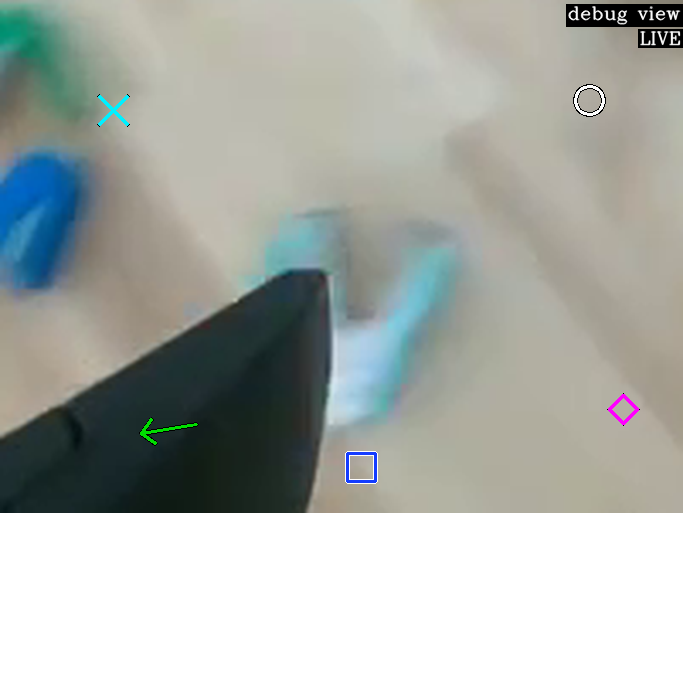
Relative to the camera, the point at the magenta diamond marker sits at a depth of 29 cm.
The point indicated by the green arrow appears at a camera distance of 8 cm.
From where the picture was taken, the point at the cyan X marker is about 33 cm away.
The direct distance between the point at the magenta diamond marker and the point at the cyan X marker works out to 17 cm.
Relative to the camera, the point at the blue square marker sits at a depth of 30 cm.
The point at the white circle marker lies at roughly 29 cm from the camera.
